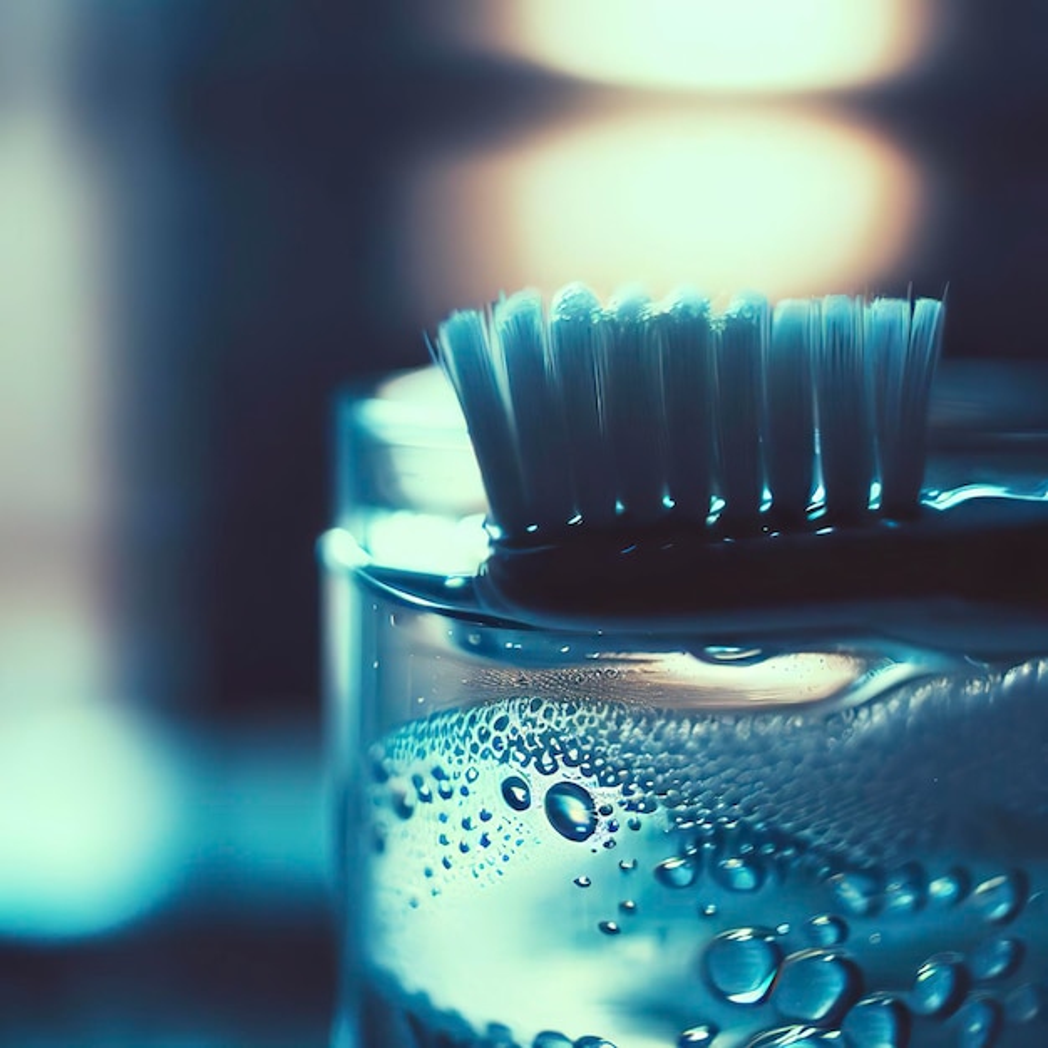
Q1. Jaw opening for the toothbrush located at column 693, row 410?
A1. Roughly 1.3 cm.

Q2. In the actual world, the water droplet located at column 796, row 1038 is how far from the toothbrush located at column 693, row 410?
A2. It's about 3.5 cm.

